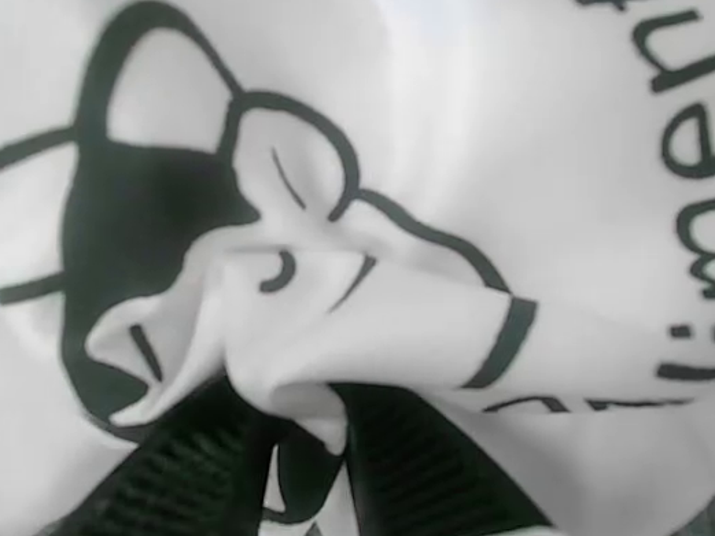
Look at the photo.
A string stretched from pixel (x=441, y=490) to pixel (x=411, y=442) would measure 1.1 cm.
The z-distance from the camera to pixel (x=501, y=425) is 12.5 cm.
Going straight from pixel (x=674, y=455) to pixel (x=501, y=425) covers 3.6 cm.
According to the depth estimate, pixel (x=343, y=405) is 11.0 cm from the camera.
